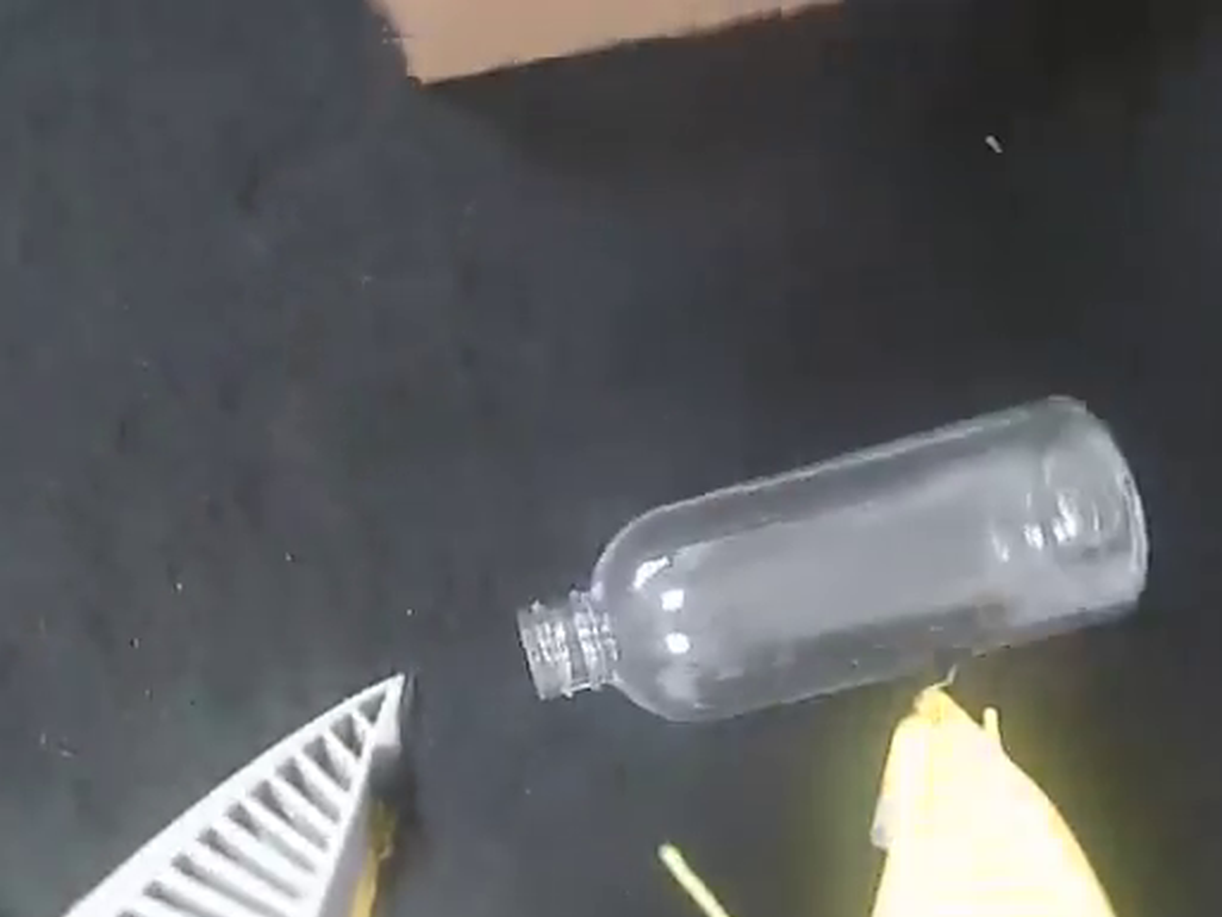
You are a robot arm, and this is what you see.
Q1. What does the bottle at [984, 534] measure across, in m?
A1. Looks like 0.044 metres.

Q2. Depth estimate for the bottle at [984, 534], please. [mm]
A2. Roughly 201 millimetres from the viewpoint.

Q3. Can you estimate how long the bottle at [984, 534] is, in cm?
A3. Looks like 11.6 centimetres.

